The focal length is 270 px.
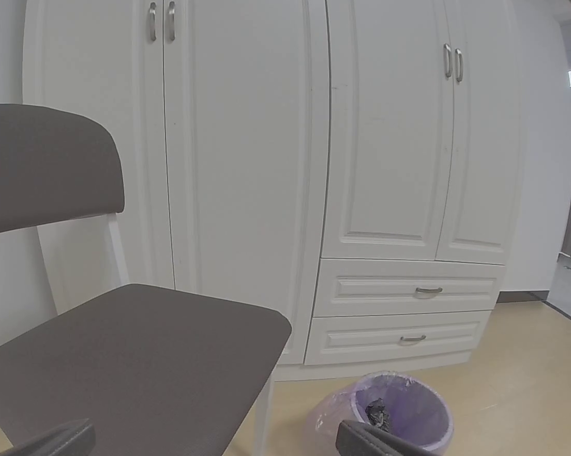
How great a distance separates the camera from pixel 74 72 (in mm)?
510

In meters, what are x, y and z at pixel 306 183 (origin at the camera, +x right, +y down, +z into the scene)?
(0.055, -0.113, 0.702)

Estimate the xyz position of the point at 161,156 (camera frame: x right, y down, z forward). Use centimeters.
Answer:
(-28.6, -18.5, 60.6)

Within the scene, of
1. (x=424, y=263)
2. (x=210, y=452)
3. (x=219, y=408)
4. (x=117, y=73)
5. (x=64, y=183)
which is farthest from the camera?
(x=424, y=263)

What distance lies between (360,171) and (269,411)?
0.61m

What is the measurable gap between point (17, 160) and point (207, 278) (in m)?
0.52

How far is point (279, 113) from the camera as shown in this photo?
654 mm

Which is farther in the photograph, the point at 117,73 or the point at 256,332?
the point at 117,73

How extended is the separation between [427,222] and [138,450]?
34.69 inches

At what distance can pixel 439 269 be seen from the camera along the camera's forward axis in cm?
85.0

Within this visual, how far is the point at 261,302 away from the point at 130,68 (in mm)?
700

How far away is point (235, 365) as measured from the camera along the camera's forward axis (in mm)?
282

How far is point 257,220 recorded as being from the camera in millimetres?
691

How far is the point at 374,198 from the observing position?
0.75 metres

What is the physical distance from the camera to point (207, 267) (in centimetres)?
68.4

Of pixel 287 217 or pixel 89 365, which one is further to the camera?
pixel 287 217

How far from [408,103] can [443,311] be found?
677 mm

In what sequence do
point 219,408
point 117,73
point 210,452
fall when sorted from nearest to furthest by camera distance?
point 210,452
point 219,408
point 117,73

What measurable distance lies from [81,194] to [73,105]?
1.078 ft

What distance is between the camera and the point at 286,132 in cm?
66.6

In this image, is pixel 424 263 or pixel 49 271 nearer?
pixel 49 271

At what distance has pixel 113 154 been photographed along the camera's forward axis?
472mm

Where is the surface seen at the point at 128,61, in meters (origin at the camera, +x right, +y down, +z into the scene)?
(-0.342, -0.427, 0.543)
